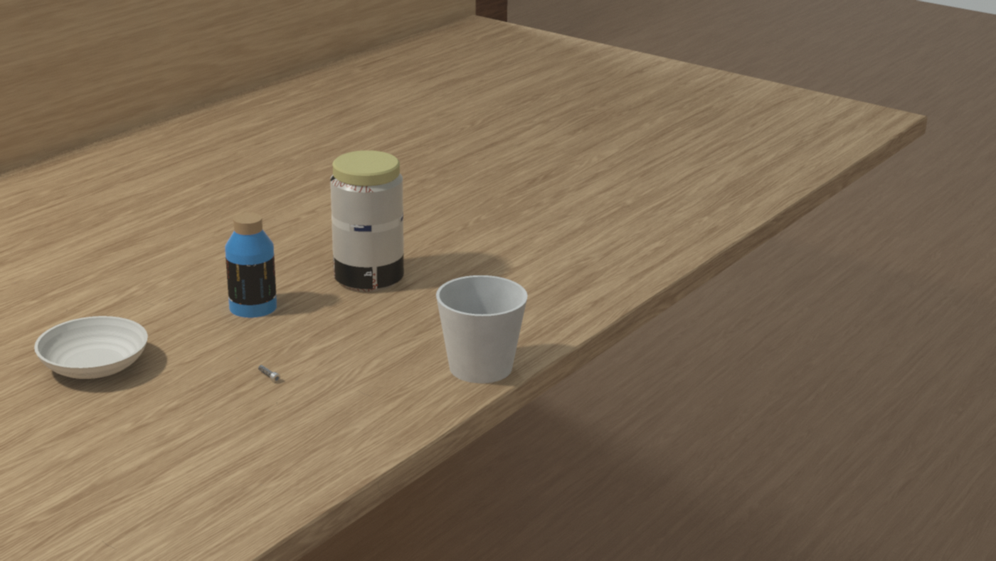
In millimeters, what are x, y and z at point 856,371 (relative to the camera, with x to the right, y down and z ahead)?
(733, 187, 3001)

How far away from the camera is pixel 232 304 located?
1.578m

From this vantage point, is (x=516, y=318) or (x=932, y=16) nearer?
(x=516, y=318)

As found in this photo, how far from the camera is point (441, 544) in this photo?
96.15 inches

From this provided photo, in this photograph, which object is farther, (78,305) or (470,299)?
(78,305)

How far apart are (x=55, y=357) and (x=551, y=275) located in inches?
21.82

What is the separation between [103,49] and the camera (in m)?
2.021

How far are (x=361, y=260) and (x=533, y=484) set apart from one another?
1.088 m

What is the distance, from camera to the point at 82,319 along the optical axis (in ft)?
4.941

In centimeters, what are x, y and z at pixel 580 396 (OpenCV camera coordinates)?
(16.2, 22.8, 289.3)

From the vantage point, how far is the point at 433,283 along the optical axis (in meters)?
1.660

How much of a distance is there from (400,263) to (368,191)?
0.106m

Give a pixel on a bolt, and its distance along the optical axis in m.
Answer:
(269, 374), 1.454 m

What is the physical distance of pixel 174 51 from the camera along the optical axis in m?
2.126

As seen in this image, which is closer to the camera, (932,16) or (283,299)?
(283,299)

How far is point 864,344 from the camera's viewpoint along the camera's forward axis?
3.108 meters

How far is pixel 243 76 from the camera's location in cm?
225.2

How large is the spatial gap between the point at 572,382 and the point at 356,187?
142.5 centimetres

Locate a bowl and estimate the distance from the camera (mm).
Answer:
(91, 346), 1501 mm
